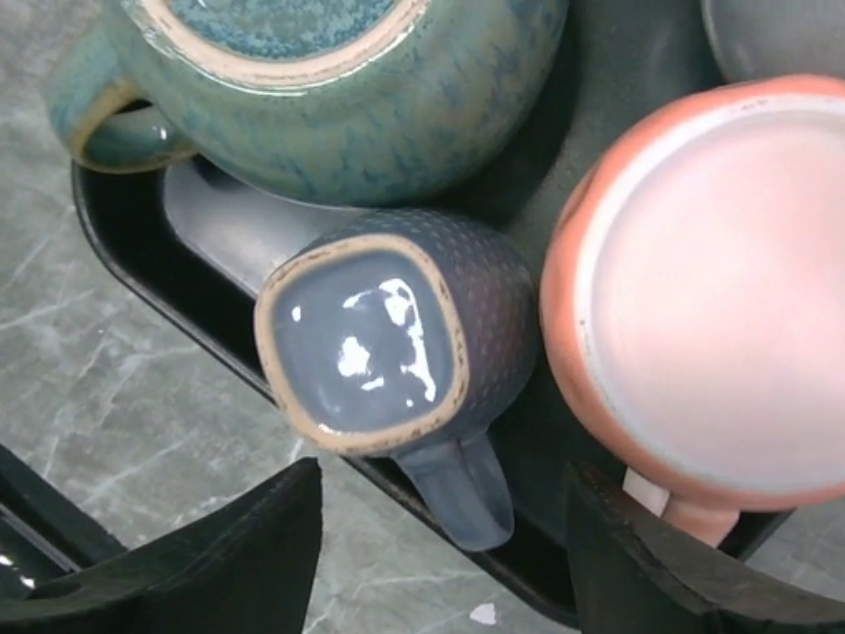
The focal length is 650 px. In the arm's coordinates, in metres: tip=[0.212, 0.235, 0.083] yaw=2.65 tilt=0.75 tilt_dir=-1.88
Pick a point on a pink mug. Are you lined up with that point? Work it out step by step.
Pink mug: at (776, 282)
Spot straight below the gripper: (440, 475)
Offset right in the image ≈ 0.065 m
Offset up in the image ≈ 0.043 m
Image right, in the arm's axes = (cos(yaw), sin(yaw)) = (cos(2.65), sin(2.65)) = (-0.882, 0.472)
Image up, in the arm's axes = (-sin(yaw), cos(yaw)) = (-0.472, -0.882)
Move = offset right * image right + offset up * image up = 0.065 * (-0.882, 0.472) + 0.043 * (-0.472, -0.882) = (-0.078, -0.007) m
Goal = tip + move = (0.212, 0.235) + (-0.078, -0.007) = (0.134, 0.228) m
Distance to move = sqrt((-0.078)^2 + (-0.007)^2) = 0.078 m
Lined up (within 0.02 m)? 0.078 >= 0.02, so no
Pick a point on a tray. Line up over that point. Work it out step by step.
Tray: at (133, 249)
Spot straight below the gripper: (440, 475)
Offset right in the image ≈ -0.113 m
Offset up in the image ≈ 0.058 m
Image right, in the arm's axes = (cos(yaw), sin(yaw)) = (cos(2.65), sin(2.65)) = (-0.882, 0.472)
Image up, in the arm's axes = (-sin(yaw), cos(yaw)) = (-0.472, -0.882)
Move = offset right * image right + offset up * image up = -0.113 * (-0.882, 0.472) + 0.058 * (-0.472, -0.882) = (0.072, -0.104) m
Goal = tip + move = (0.212, 0.235) + (0.072, -0.104) = (0.284, 0.131) m
Distance to move = sqrt(0.072^2 + (-0.104)^2) = 0.126 m
Lined up before moving (within 0.02 m)? 0.126 >= 0.02, so no
